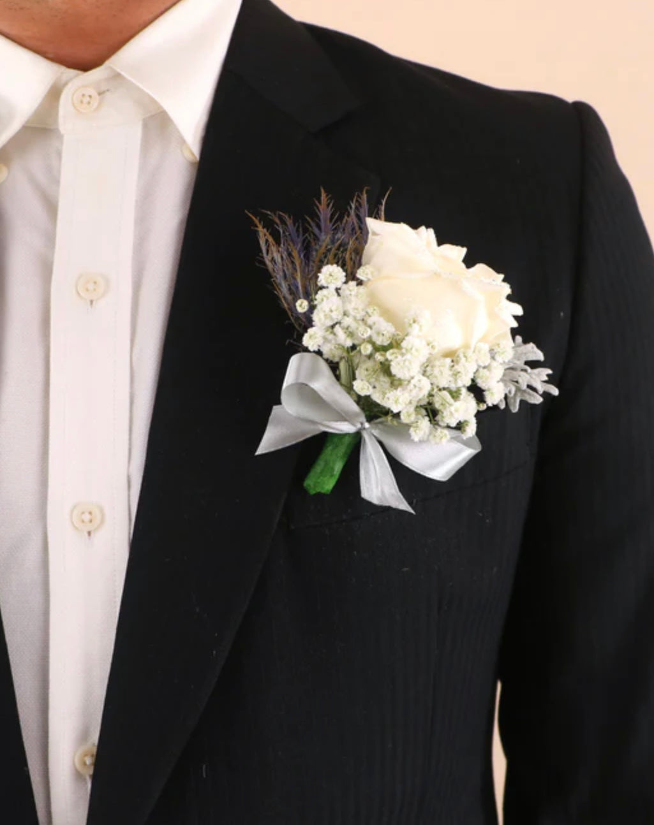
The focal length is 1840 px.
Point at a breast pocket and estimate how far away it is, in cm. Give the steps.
Pixel: (413, 485)
Endpoints: (286, 507), (528, 439)
Apparent span = sqrt((528 - 286)^2 + (507 - 439)^2) = 251 px
Actual span ≈ 10.1 cm
Distance from the camera = focal length * actual span / apparent span = 1840 * 10.1 / 251 = 74.0 cm
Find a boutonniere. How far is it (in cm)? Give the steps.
Pixel: (389, 345)
Endpoints: (317, 202), (456, 469)
Apparent span = sqrt((456 - 317)^2 + (469 - 202)^2) = 301 px
Actual span ≈ 11.3 cm
Distance from the camera = focal length * actual span / apparent span = 1840 * 11.3 / 301 = 69.1 cm
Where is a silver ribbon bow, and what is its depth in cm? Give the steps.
Pixel: (344, 417)
Endpoints: (282, 395), (449, 476)
Apparent span = sqrt((449 - 282)^2 + (476 - 395)^2) = 186 px
Actual span ≈ 7.1 cm
Distance from the camera = focal length * actual span / apparent span = 1840 * 7.1 / 186 = 70.2 cm
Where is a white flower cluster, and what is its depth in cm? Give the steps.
Pixel: (401, 361)
Endpoints: (299, 302), (477, 411)
Apparent span = sqrt((477 - 299)^2 + (411 - 302)^2) = 209 px
Actual span ≈ 7.7 cm
Distance from the camera = focal length * actual span / apparent span = 1840 * 7.7 / 209 = 67.8 cm
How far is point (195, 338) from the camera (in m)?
0.721
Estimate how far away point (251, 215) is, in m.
0.732
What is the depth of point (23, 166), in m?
0.756
